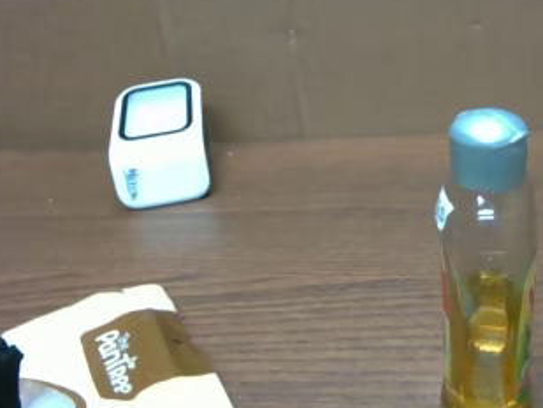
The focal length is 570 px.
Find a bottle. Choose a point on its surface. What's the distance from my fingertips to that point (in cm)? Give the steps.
Where the fingertips would meet: pixel (318, 370), depth ≈ 9.5 cm
Bottle: pixel (484, 210), depth ≈ 23.2 cm
Ahead = object depth − fingertip depth = 23.2 − 9.5 = 13.7 cm
Right of the fingertips ≈ 6.7 cm
Down from the fingertips ≈ -1.5 cm
Total distance = √(ahead² + right² + down²) = √(13.7² + 6.7² + (-1.5)²) = 15.3 cm
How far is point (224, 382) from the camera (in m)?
0.339
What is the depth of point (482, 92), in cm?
59.0
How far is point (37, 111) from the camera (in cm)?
72.4
